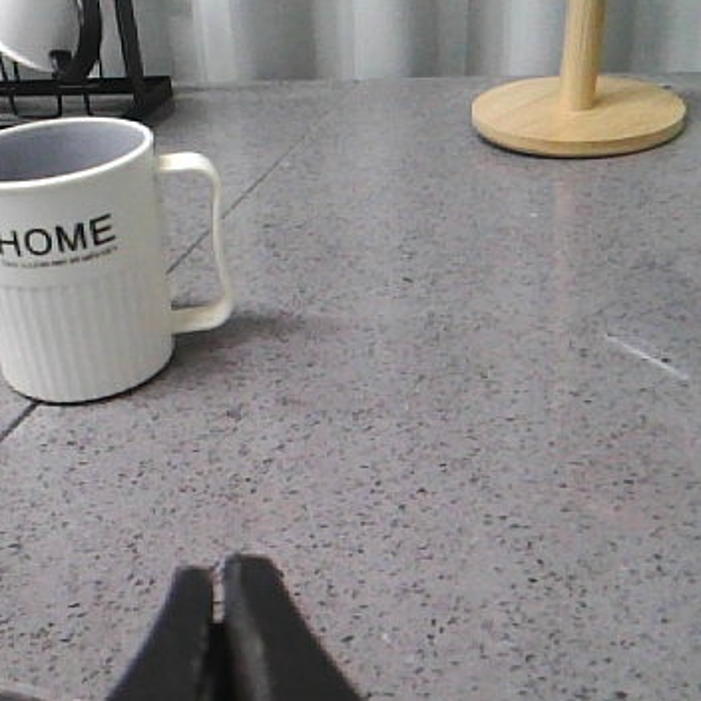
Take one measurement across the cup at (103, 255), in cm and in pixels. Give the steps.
Real size ≈ 11.4 cm
Edges: (61, 119), (143, 380)
Size in the image = √((143 - 61)² + (380 - 119)²) = 274 px
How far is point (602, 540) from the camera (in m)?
0.296
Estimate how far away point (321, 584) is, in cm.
29.4
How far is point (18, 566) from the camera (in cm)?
31.6
